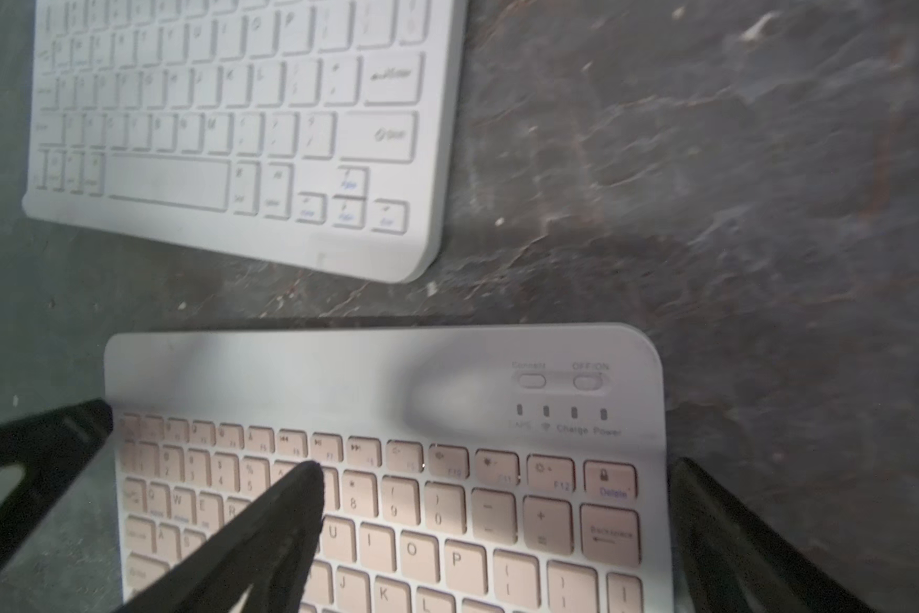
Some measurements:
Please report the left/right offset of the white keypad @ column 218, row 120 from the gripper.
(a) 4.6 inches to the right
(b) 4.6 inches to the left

b

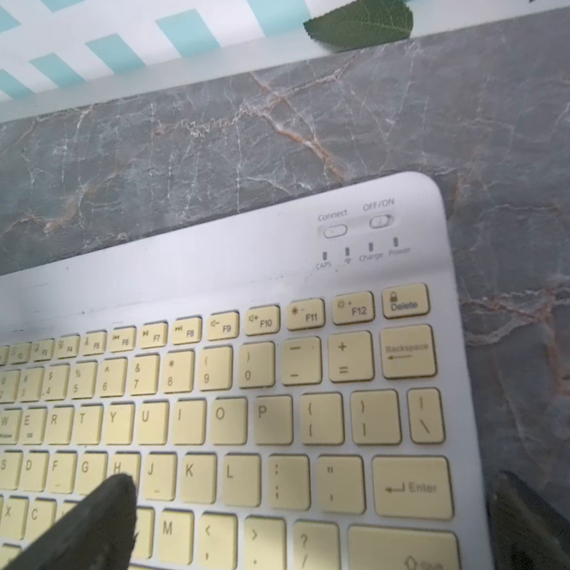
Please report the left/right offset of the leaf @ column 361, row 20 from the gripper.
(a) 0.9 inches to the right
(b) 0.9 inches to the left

a

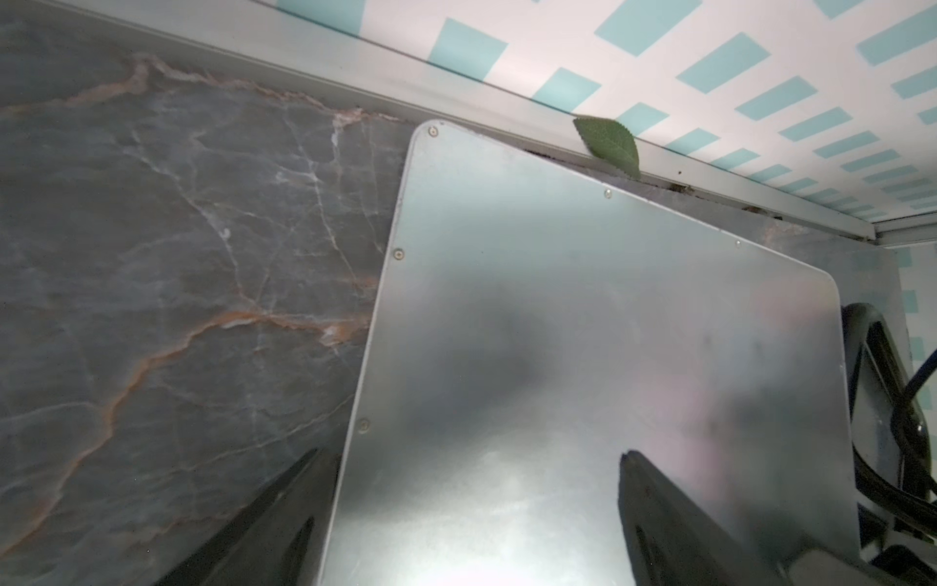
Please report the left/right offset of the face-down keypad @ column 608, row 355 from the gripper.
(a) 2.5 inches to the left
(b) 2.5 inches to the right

b

